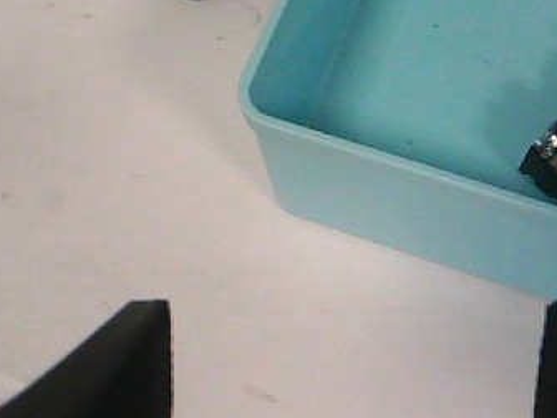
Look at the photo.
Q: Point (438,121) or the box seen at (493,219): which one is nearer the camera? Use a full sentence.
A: Of point (438,121) and the box seen at (493,219), the camera is closer to the box seen at (493,219).
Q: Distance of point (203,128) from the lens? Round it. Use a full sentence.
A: The z-distance from the camera to point (203,128) is 39 cm.
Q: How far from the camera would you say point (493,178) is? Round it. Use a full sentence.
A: Relative to the camera, point (493,178) sits at a depth of 38 cm.
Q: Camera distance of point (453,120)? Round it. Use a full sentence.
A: Point (453,120) has a depth from the camera of 39 cm.
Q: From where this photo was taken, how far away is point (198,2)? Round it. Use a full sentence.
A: Along the camera's viewing axis, point (198,2) is 42 cm out.
